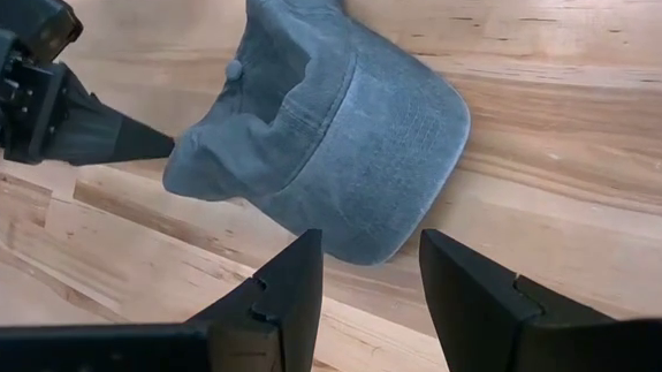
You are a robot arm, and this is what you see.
How far away from the viewer does the point at <304, 142> sit? 22.5cm
How far away from the viewer does the point at <112, 217> sit? 38.2cm
How far away from the viewer does the point at <539, 212> sit? 21.8cm
How far away from the viewer does the point at <408, 365> sit? 24.3cm
